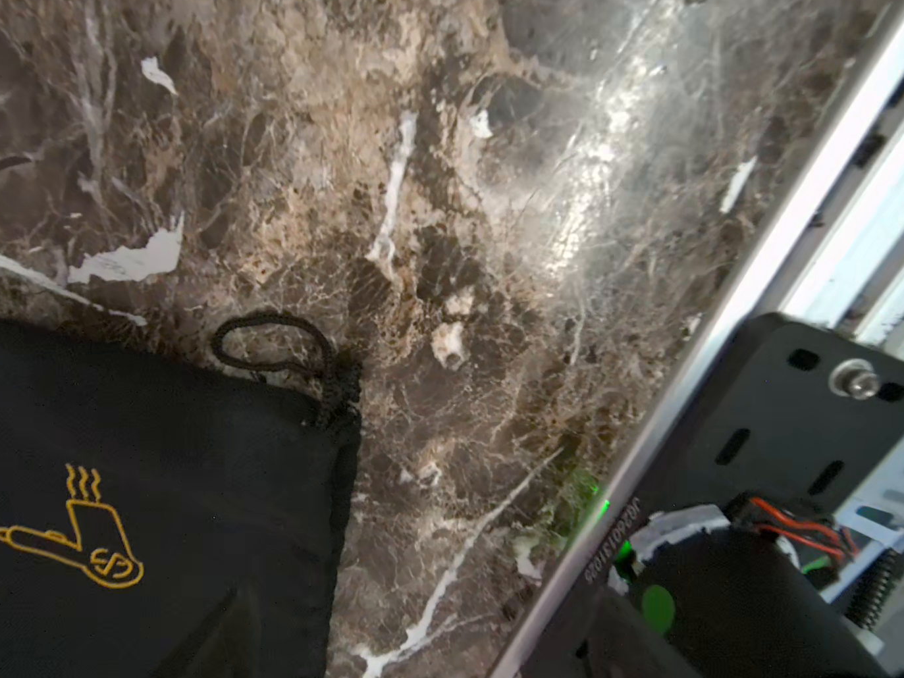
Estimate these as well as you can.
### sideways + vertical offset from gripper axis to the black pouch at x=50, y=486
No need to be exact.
14 centimetres to the left, 3 centimetres down

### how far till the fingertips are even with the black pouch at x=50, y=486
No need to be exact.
7 centimetres

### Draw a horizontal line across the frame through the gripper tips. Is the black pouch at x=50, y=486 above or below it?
above

